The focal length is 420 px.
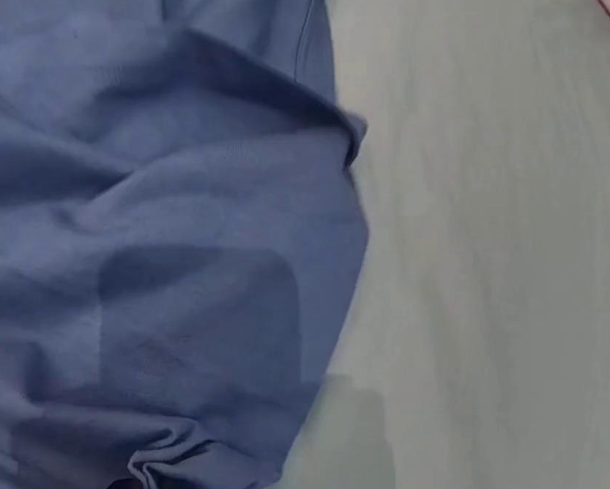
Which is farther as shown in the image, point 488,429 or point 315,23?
point 315,23

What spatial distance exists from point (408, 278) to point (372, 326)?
0.027 m

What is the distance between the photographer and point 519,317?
17.6 centimetres

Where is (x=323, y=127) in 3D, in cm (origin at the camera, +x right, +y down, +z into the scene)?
(0.9, -4.7, 16.8)

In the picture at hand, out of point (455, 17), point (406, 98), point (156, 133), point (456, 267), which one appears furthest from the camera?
point (455, 17)

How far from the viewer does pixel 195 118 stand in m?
0.155

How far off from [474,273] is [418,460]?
0.256ft

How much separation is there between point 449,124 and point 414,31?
0.198ft

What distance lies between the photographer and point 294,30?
185 mm

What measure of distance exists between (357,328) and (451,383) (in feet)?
0.152

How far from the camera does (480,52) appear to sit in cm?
23.3

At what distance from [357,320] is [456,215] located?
6.7 centimetres

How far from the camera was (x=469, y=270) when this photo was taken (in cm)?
17.3

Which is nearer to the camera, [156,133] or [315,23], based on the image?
[156,133]

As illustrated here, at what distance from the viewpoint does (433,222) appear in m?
0.174

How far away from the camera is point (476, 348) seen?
0.537 ft

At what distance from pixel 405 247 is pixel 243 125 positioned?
7.9 centimetres

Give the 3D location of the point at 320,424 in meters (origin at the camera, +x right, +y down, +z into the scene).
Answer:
(0.008, 0.060, 0.134)

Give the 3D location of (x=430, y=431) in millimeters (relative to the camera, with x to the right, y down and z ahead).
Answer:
(52, 67, 147)

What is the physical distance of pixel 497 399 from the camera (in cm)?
16.1

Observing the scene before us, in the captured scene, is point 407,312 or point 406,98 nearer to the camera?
point 407,312

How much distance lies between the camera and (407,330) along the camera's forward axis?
0.158 metres

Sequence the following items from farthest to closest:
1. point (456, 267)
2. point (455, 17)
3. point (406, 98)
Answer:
point (455, 17) > point (406, 98) > point (456, 267)
